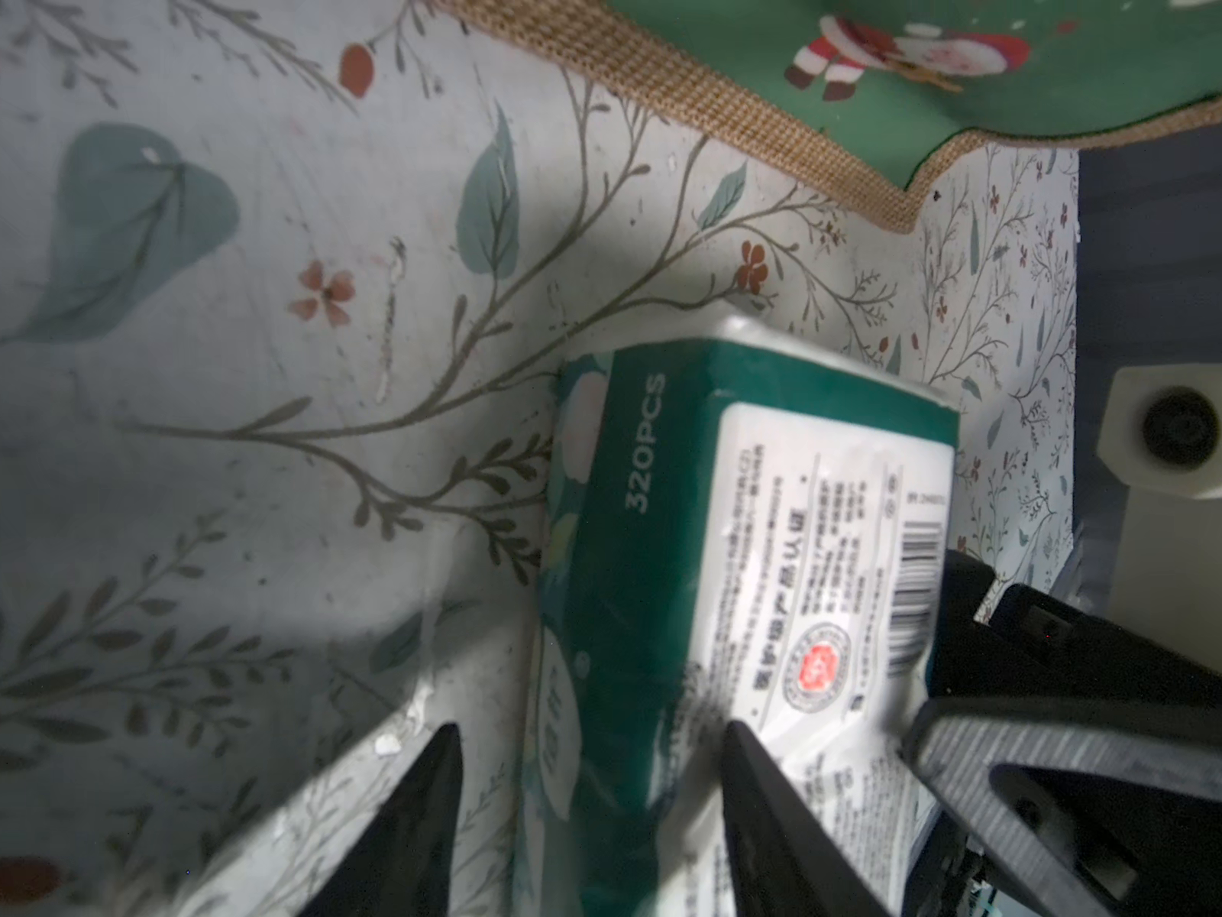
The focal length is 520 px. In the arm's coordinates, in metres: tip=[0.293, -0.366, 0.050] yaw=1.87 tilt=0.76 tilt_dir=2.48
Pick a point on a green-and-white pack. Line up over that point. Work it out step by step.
Green-and-white pack: pixel (753, 466)
Where the gripper would land: (588, 748)
Error right in the picture ≈ 0.015 m
Error up in the picture ≈ 0.050 m
Picture right, in the arm's axes = (cos(yaw), sin(yaw)) = (cos(1.87), sin(1.87)) = (-0.295, 0.956)
Picture up, in the arm's axes = (-sin(yaw), cos(yaw)) = (-0.956, -0.295)
Move = error right * picture right + error up * picture up = 0.015 * (-0.295, 0.956) + 0.050 * (-0.956, -0.295) = (-0.052, 0.000) m
New position = tip + move = (0.293, -0.366) + (-0.052, 0.000) = (0.241, -0.366) m
Length of the move = sqrt((-0.052)^2 + 0.000^2) = 0.052 m
Lined up already (within 0.02 m)? 0.052 >= 0.02, so no
